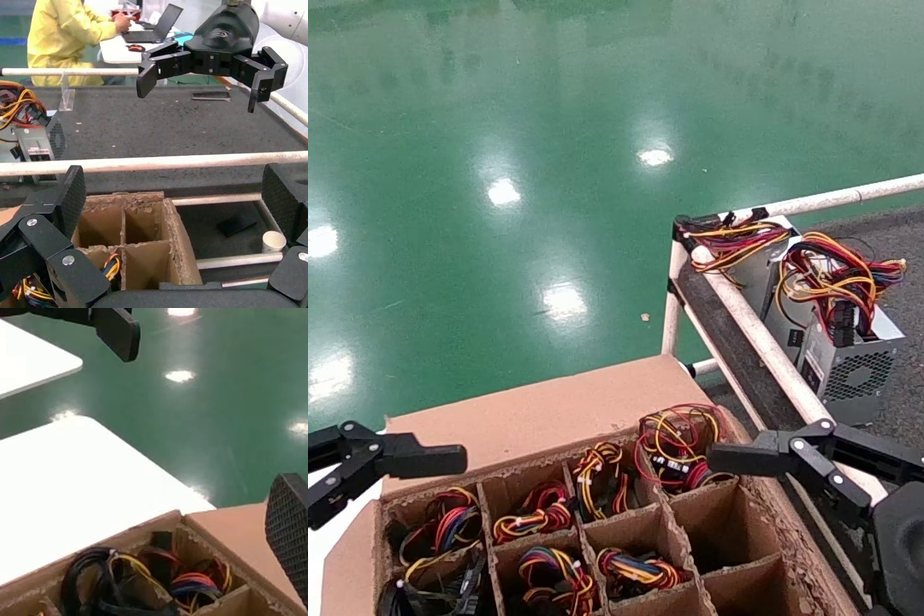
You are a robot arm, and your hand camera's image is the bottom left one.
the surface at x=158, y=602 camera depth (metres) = 0.48
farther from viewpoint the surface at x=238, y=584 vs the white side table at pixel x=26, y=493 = white side table at pixel x=26, y=493
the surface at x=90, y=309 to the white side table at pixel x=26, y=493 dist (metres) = 0.75
